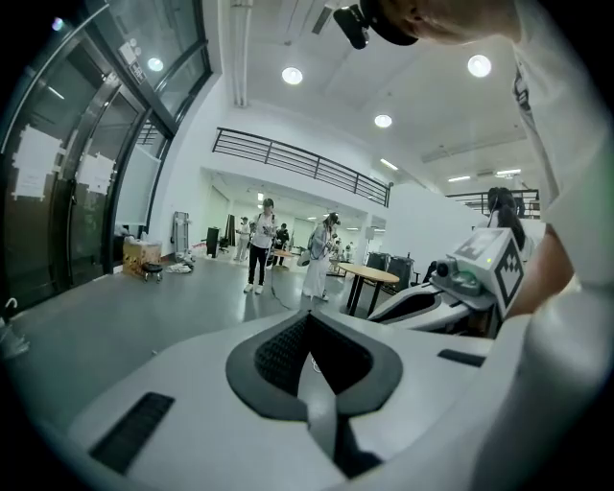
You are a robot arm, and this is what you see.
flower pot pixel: Flower pot not found
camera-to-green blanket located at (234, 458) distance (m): No green blanket in view
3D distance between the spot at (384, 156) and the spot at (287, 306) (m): 6.49
